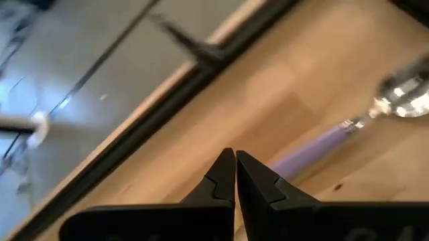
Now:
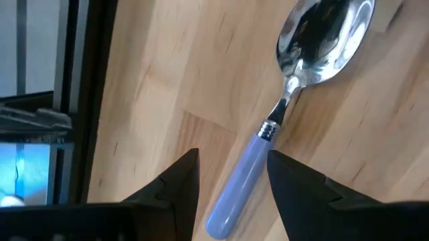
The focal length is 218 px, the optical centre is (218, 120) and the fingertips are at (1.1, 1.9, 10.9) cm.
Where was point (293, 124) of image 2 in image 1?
[365, 135]
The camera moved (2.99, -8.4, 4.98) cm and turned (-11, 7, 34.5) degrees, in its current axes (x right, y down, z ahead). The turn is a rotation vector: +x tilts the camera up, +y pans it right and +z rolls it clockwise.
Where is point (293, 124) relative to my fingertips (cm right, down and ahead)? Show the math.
In image 1: (365, 135)
Lens distortion: small
Corrected for the turn = (365, 135) rotated by (11, -7, -34.5) degrees = (307, 20)
Parallax in y = 20 − 124 = -104 px
Pixels from centre = 20 − 120 = -100 px
Depth = (focal length × move down − pixels from centre × move ahead) / parallax = (218 × (-8.4) − (-100) × 4.98) / (-104) = (-1831.2 − (-498)) / (-104) = -1333.2 / (-104) = 12.8 cm
Right of the camera = (x − centre x) × depth / focal length = (293 − 218) × 12.8 / 218 = 4.4 cm
Down from the camera = (y − centre y) × depth / focal length = (124 − 120) × 12.8 / 218 = 0.2 cm
Offset = (right, down, depth) − fingertips = (4.4, 0.2, 12.8) − (1.1, 1.9, 10.9) = (3.3, -1.7, 1.9) cm
Would closing now pinch that exact spot? no
